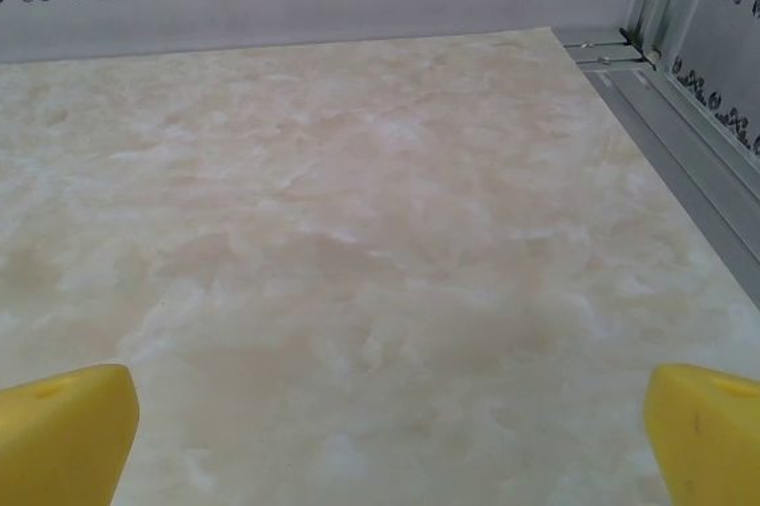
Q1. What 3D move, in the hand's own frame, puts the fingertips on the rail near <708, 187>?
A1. Right by 23.6 cm; down by 9.1 cm; forward by 27.6 cm

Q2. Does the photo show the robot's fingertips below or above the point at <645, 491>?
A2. Above

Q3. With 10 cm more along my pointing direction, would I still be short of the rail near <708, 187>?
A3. Yes

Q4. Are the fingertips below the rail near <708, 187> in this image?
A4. Yes

